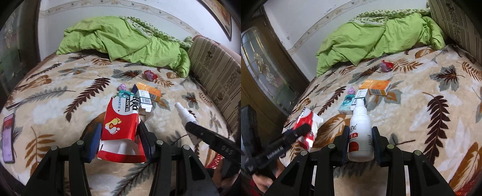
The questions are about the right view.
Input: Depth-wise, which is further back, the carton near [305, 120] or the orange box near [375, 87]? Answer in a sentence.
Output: That's the orange box.
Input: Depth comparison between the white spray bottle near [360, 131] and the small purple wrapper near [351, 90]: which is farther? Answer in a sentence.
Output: The more distant is the small purple wrapper.
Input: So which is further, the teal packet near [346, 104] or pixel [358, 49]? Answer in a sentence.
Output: Pixel [358, 49], it's more distant.
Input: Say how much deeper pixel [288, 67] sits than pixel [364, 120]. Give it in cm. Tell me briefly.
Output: Close to 72.2 cm.
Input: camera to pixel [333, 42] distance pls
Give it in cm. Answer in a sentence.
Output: I'd estimate 52.8 cm.
